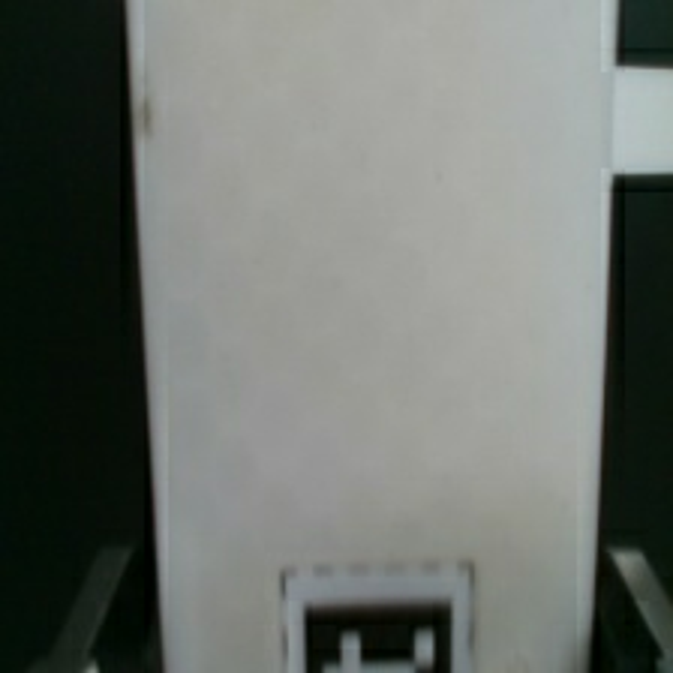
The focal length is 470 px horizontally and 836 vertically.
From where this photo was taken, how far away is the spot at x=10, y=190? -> 20.1 centimetres.
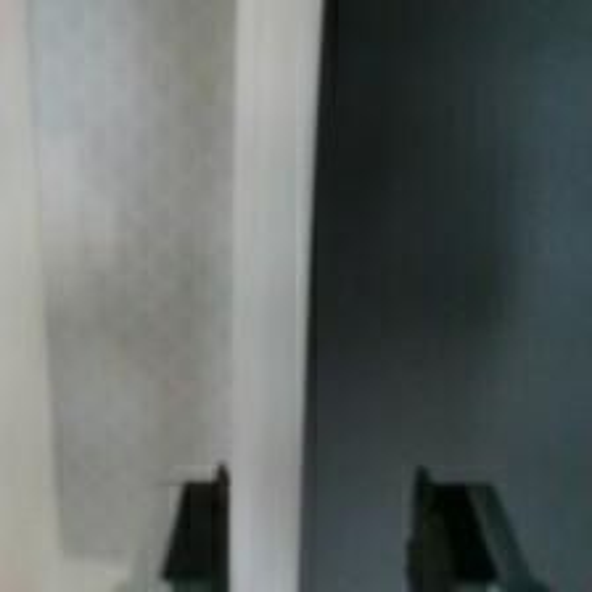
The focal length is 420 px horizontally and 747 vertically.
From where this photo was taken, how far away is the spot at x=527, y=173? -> 11.1 centimetres.
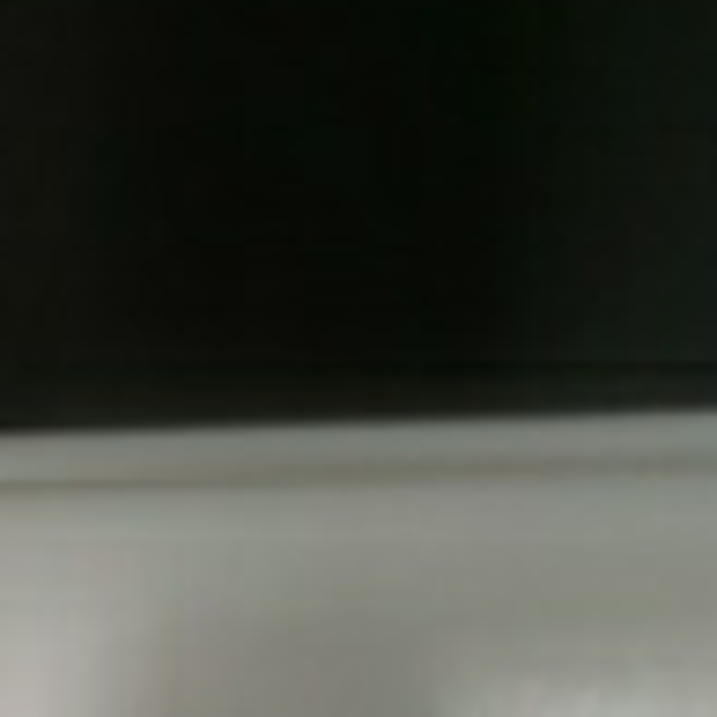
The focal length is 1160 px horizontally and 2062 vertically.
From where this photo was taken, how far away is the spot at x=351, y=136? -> 15.4 centimetres.
